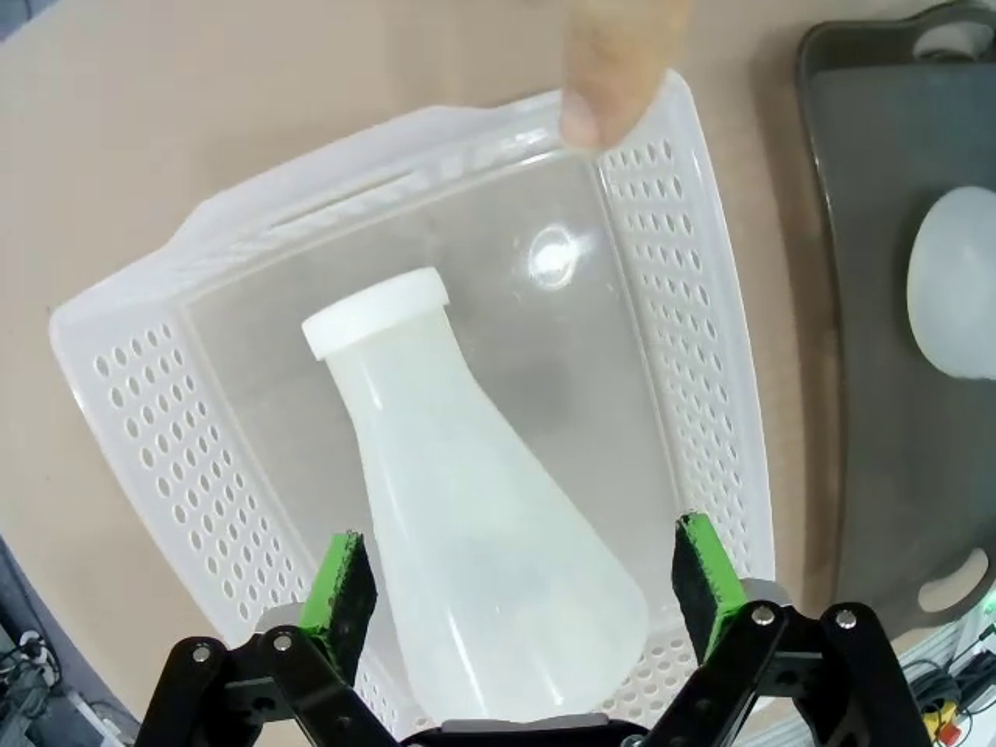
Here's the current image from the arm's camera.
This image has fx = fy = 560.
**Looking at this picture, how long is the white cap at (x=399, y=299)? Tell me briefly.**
Roughly 0.049 m at its longest.

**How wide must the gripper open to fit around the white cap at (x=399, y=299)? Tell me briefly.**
0.014 m

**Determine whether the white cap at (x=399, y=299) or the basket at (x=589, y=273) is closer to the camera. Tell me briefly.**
Looks like the white cap.

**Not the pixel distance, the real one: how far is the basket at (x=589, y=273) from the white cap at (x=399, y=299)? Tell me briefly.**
Close to 0.089 m.

